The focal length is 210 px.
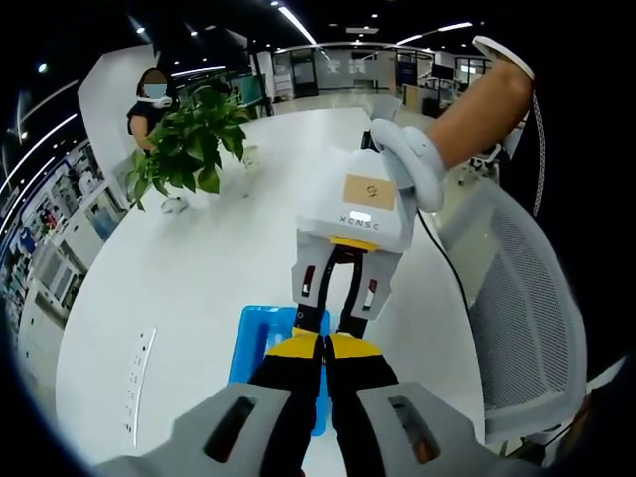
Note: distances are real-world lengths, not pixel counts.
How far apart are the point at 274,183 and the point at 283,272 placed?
0.336 meters

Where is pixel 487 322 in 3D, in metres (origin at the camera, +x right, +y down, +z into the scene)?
(0.294, 0.149, 0.262)

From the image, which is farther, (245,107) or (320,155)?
(245,107)

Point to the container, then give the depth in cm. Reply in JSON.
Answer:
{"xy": [254, 348], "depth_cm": 26.9}

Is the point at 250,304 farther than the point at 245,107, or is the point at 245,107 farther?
the point at 245,107

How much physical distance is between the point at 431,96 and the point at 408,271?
5121 mm

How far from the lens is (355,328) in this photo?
0.162 metres

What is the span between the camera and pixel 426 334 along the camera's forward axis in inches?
10.36

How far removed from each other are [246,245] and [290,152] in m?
0.500

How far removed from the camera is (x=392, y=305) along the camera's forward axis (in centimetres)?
30.7

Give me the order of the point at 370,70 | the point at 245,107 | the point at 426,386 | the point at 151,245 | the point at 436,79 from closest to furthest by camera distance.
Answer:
the point at 426,386 < the point at 151,245 < the point at 245,107 < the point at 436,79 < the point at 370,70

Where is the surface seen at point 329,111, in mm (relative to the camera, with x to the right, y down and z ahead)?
(56, -921, 1321)

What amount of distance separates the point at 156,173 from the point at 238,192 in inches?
10.59

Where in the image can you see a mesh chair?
[516,319]

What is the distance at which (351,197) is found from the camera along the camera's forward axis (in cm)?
10.3

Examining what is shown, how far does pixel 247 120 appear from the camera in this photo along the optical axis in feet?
1.572

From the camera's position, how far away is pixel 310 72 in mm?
4731

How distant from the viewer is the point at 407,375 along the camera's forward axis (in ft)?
0.740

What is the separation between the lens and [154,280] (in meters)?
0.382
